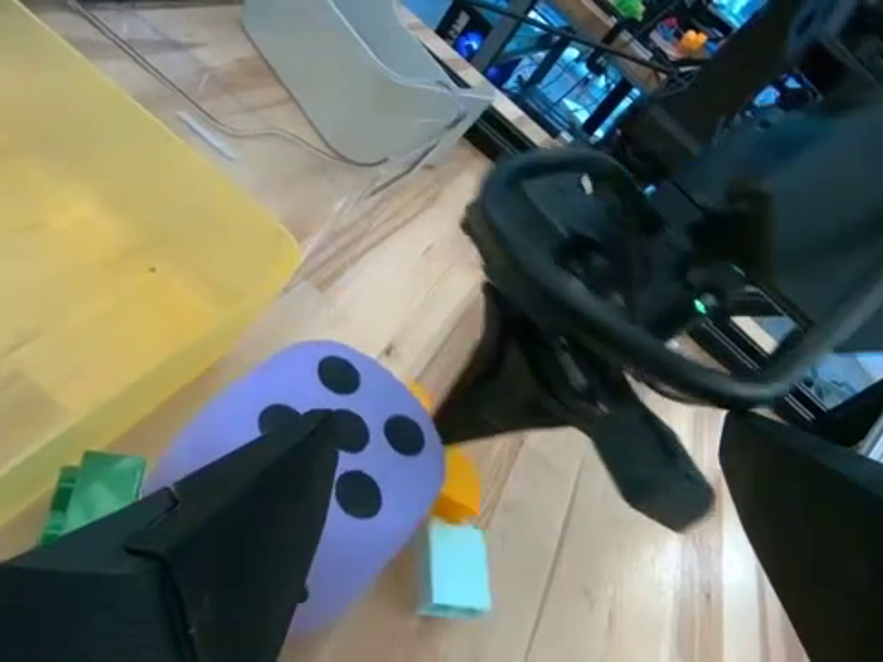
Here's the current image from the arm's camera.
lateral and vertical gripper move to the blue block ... Left 1 inch; down 6 inches
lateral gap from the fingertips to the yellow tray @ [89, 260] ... Left 8 inches
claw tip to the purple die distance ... 5 inches
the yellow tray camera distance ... 11 inches
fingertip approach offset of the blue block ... 4 inches
